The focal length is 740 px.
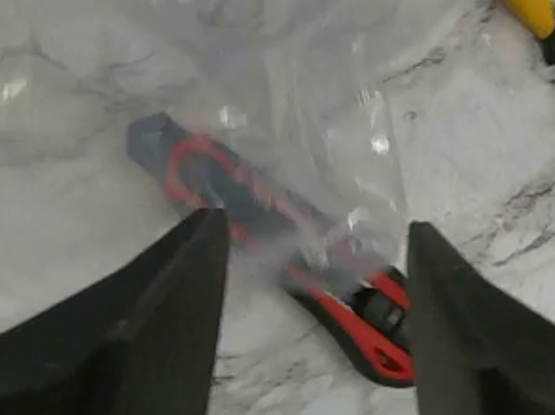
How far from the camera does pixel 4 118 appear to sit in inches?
10.62

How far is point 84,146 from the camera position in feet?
0.91

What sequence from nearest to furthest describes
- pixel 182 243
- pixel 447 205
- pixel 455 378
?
pixel 455 378 < pixel 182 243 < pixel 447 205

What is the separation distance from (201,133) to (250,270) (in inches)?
2.21

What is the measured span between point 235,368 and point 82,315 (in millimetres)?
209

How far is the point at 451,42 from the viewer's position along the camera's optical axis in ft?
1.02

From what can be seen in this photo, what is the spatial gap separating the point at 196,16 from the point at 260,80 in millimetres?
35

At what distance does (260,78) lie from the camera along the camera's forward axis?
0.29 metres

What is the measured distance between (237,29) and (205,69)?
20 millimetres

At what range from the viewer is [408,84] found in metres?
0.31

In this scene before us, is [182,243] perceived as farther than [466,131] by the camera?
No

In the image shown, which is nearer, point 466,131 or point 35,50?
point 35,50

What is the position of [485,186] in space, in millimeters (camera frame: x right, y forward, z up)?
(92, 320, 9)

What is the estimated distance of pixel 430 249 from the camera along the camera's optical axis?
12.4 cm

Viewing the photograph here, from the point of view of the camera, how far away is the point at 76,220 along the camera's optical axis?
0.28 meters

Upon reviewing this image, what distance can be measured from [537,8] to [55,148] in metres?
0.20

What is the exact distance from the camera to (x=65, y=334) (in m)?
0.09

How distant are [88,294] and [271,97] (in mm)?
200

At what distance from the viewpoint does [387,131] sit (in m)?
0.31

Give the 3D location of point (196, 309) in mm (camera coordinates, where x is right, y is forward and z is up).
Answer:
(-12, 119, -16)

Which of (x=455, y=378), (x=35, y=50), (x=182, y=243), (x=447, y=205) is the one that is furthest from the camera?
(x=447, y=205)

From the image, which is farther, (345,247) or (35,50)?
(345,247)

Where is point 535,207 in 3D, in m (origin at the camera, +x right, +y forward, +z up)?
(0.116, 0.327, 0.000)
